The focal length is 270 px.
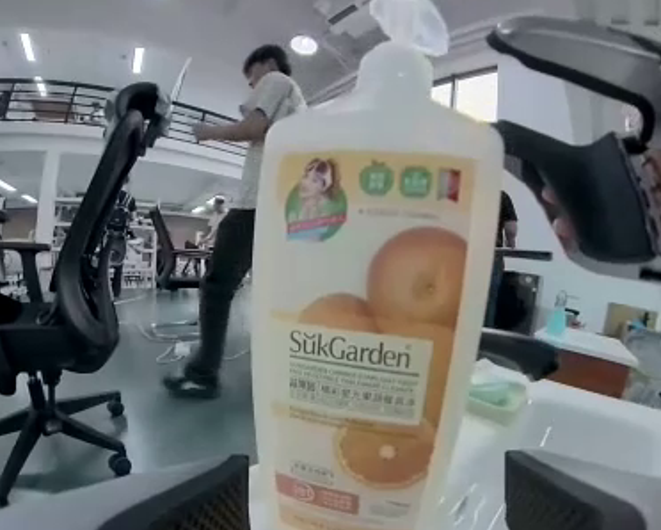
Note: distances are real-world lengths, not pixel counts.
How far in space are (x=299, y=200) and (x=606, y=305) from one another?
3.722 meters

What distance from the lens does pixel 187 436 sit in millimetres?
860

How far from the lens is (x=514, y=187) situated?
3152 millimetres

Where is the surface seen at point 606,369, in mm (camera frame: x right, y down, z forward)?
(1004, 333, 611)

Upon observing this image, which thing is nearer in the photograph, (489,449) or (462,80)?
(489,449)

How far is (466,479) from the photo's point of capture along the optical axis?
0.169 metres

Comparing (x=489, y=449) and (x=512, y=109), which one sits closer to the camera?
(x=489, y=449)

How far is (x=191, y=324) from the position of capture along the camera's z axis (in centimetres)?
241.2

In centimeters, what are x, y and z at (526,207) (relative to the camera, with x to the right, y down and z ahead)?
(251.0, -88.3, 299.5)

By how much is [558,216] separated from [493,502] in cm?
24.1

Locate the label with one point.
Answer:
(368, 367)

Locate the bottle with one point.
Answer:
[375, 306]

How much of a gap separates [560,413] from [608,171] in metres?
0.359

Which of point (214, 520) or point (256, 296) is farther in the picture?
point (256, 296)

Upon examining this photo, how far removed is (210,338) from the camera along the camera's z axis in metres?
1.189

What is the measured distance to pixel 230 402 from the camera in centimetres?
114.7

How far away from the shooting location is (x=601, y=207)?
10.0cm

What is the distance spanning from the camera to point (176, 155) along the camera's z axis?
495.9 centimetres

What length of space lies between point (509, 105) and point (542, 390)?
451.9 cm
